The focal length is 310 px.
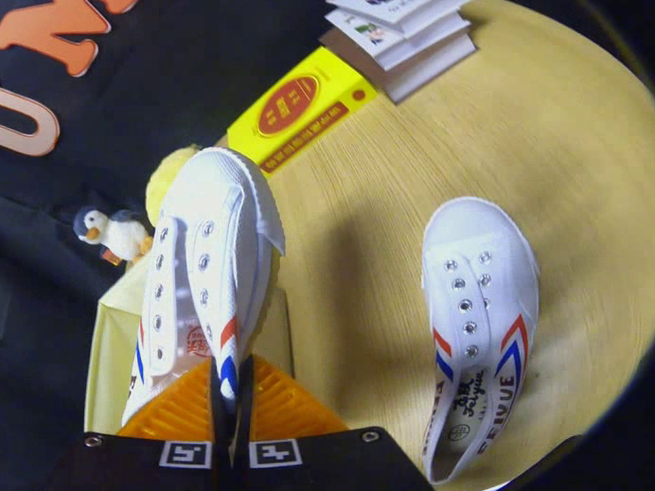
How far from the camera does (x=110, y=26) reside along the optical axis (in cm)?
35.1

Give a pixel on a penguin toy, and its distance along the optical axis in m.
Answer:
(113, 236), 0.540 m

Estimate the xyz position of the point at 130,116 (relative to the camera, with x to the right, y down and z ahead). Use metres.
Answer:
(-0.439, -0.354, 0.558)

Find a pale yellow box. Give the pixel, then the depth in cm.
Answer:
(111,342), 29.6 cm

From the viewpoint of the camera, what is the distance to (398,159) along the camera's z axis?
329 millimetres

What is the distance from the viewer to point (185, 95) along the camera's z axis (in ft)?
1.80

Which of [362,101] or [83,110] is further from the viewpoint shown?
[83,110]

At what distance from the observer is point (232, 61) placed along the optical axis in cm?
50.6

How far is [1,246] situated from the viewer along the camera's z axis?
1.988 ft

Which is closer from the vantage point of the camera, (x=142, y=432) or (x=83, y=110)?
(x=142, y=432)

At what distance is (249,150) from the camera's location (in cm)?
46.3

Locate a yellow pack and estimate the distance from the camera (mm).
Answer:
(297, 111), 422 mm

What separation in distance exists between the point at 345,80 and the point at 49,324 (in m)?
1.10

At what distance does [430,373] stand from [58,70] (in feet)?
2.91

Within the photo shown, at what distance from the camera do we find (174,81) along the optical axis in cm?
51.4

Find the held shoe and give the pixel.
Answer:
[205, 267]

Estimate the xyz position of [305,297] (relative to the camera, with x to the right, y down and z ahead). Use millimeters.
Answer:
(-23, 65, 338)

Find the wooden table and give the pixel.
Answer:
[579, 163]

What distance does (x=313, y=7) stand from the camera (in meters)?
0.43

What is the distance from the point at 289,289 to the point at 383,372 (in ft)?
0.52

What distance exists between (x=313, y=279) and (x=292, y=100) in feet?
1.06
